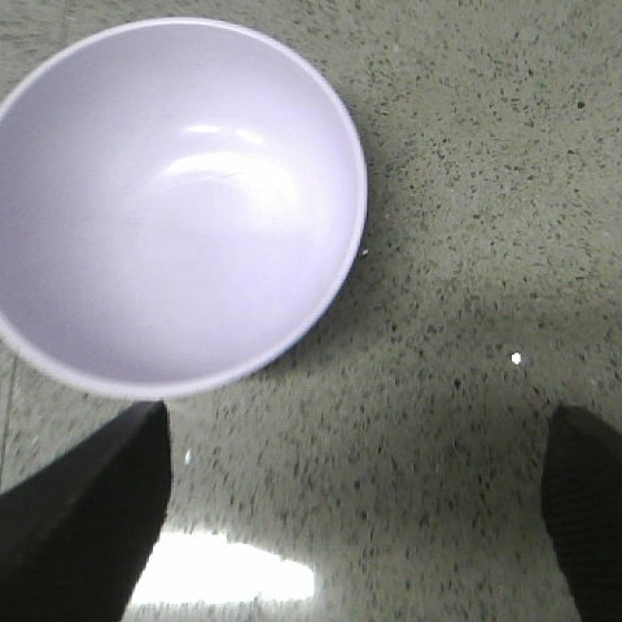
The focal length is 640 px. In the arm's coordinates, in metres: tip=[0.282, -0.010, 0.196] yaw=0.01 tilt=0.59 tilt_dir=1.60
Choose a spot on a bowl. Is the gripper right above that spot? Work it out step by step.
Bowl: pixel (163, 195)
Going straight down, the gripper lands at: (360, 442)
Error right in the image ≈ -0.081 m
Error up in the image ≈ 0.098 m
Image right, in the arm's axes = (cos(yaw), sin(yaw)) = (cos(0.01), sin(0.01)) = (1.000, 0.010)
Image up, in the arm's axes = (-sin(yaw), cos(yaw)) = (-0.010, 1.000)
Move = error right × image right + error up × image up = -0.081 × (1.000, 0.010) + 0.098 × (-0.010, 1.000) = (-0.082, 0.097) m
Goal = tip + move = (0.282, -0.010) + (-0.082, 0.097) = (0.200, 0.087) m
Distance to move = √((-0.082)² + 0.097²) = 0.127 m
Lined up (within 0.02 m)? 0.127 ≥ 0.02, so no
